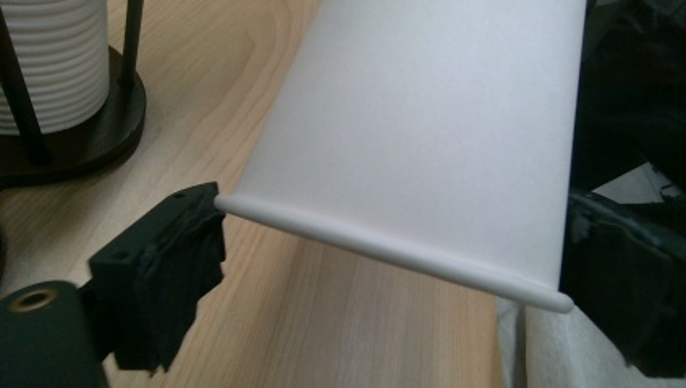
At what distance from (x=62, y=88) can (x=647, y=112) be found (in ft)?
1.09

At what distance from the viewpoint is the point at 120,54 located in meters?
0.21

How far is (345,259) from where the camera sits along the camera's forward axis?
0.22 metres

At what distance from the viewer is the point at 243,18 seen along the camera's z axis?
0.30 meters

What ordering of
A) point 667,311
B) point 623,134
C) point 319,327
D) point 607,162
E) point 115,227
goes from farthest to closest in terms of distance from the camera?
1. point 607,162
2. point 623,134
3. point 319,327
4. point 115,227
5. point 667,311

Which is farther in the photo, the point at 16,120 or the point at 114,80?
the point at 114,80

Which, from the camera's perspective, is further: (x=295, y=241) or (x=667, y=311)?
(x=295, y=241)

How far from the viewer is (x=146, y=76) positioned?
22.1 centimetres

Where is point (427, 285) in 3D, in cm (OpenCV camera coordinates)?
(5.7, 6.1, 23.6)

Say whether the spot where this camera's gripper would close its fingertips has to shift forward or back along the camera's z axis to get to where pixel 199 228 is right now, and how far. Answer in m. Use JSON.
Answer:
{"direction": "back", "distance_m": 0.041}

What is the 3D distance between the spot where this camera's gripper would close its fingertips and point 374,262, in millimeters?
119

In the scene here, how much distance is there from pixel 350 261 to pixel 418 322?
57 mm

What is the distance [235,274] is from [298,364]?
0.06 metres

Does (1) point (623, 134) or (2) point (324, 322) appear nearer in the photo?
(2) point (324, 322)

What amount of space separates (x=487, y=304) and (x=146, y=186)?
0.23 meters

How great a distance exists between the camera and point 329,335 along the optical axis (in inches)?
7.30

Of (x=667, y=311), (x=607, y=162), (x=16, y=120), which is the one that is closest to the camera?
(x=667, y=311)

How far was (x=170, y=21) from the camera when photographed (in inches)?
10.20

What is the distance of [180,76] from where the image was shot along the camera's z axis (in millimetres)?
234

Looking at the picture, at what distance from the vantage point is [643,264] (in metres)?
0.06

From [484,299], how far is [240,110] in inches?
8.69

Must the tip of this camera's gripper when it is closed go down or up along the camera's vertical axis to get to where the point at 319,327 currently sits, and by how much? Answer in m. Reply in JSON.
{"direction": "down", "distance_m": 0.063}

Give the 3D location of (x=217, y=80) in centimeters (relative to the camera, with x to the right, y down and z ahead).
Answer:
(-8.9, -8.1, 24.9)

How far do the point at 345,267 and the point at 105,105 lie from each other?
0.16 metres

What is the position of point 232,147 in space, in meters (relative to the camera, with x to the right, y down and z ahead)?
(-0.070, -0.029, 0.222)

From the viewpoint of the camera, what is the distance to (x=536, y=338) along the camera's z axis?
0.782 ft

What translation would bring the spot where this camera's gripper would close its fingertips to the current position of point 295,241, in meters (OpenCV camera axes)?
(-0.038, 0.020, 0.093)
